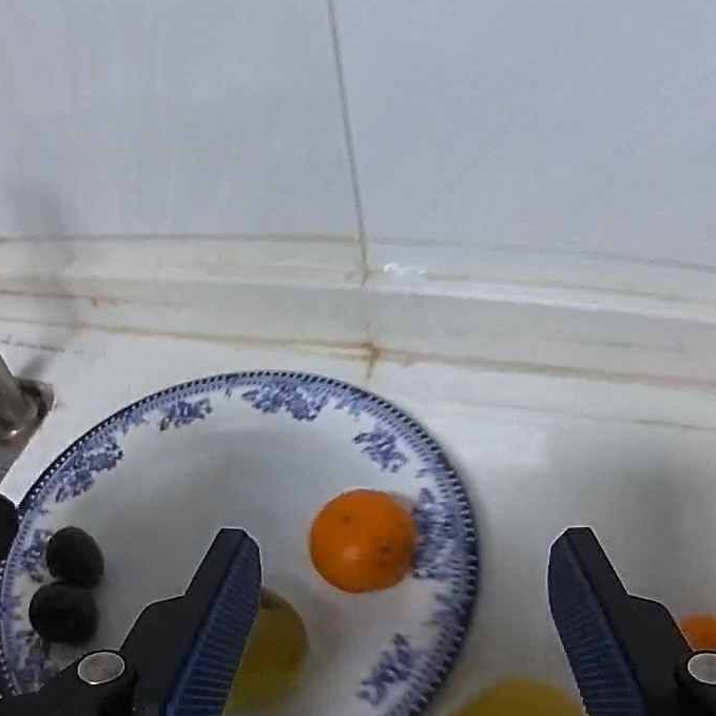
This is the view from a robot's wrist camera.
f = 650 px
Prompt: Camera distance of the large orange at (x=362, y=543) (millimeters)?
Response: 230 mm

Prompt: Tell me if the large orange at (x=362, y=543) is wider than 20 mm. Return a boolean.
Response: True

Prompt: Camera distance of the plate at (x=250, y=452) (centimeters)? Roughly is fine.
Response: 30 cm

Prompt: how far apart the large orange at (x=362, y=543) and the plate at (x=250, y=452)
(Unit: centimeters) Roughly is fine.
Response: 9 cm

